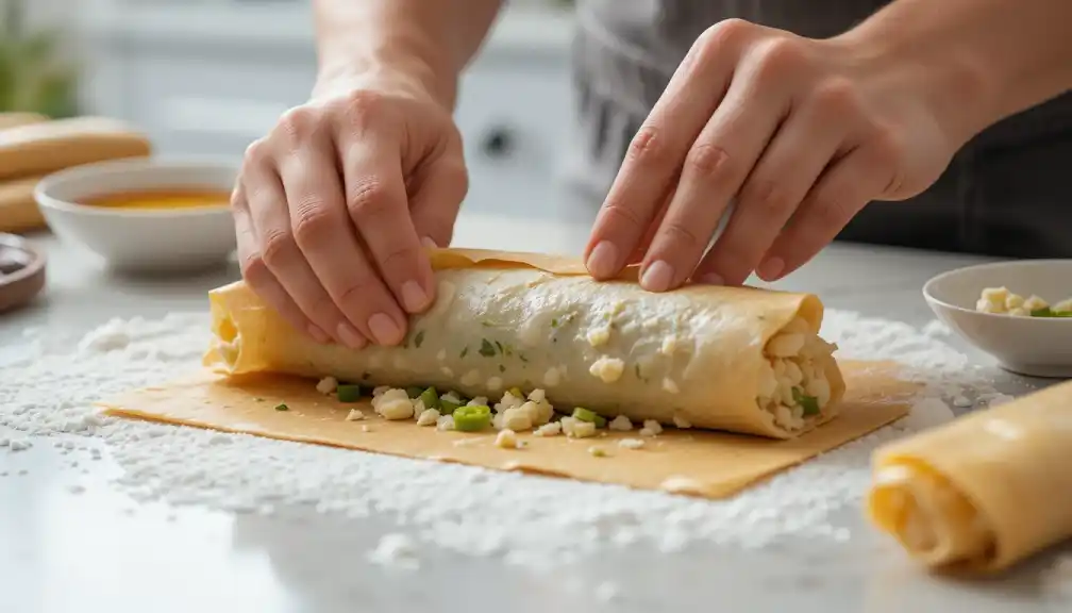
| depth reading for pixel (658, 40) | 97 centimeters. |
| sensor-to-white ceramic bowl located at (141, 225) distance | 93 centimeters. |
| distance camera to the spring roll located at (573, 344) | 73 centimeters. |
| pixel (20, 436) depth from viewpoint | 72 centimeters. |
